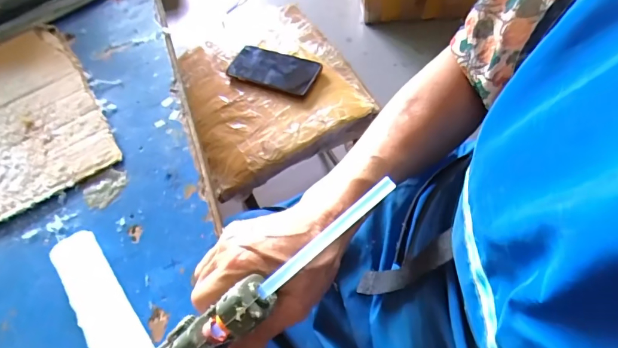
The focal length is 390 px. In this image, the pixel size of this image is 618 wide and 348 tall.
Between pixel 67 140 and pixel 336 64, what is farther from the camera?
pixel 336 64

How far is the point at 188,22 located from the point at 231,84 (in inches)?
48.96

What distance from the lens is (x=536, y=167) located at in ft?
0.620

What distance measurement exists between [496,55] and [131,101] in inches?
14.09

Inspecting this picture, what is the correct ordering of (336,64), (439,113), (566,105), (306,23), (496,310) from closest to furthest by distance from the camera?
(566,105) → (496,310) → (439,113) → (336,64) → (306,23)

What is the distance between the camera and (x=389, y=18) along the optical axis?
4.436 feet

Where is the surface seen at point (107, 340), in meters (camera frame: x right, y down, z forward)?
(-0.146, 0.121, 0.282)

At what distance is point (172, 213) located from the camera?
350 mm

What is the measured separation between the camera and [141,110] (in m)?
0.416

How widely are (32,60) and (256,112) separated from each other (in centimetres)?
32.4

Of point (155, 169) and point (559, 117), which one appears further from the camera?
point (155, 169)

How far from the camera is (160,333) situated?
298 mm

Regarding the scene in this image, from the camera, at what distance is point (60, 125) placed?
40.8cm

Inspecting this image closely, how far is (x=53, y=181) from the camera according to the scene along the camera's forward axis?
37.2 cm

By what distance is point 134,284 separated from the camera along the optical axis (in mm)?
318

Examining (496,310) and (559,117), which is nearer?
(559,117)

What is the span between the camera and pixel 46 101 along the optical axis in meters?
0.428

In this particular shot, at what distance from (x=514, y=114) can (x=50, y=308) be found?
1.205 ft

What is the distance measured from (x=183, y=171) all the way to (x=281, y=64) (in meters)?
0.402

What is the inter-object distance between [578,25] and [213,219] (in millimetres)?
286

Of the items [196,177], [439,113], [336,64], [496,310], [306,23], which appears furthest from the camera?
[306,23]

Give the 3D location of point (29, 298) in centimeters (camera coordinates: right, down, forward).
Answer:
(-23.1, 10.3, 32.2)

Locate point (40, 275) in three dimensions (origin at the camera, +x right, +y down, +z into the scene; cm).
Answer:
(-22.9, 8.7, 33.2)
